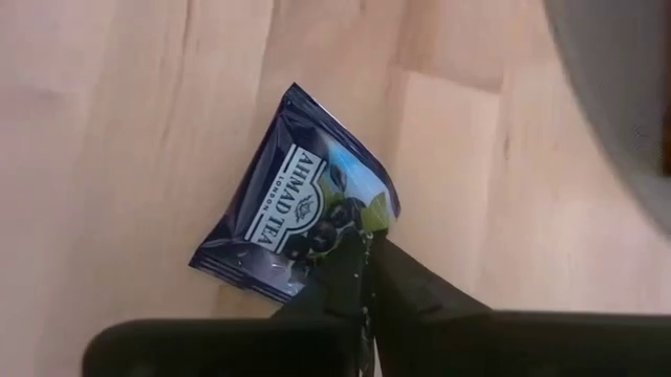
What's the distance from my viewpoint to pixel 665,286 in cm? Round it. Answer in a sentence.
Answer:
The camera sees pixel 665,286 at a depth of 15 cm.
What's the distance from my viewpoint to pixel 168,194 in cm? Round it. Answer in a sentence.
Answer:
The camera sees pixel 168,194 at a depth of 11 cm.
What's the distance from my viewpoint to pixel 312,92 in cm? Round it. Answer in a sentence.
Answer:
The camera sees pixel 312,92 at a depth of 12 cm.
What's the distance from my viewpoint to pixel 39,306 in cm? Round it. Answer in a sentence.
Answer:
The camera sees pixel 39,306 at a depth of 10 cm.
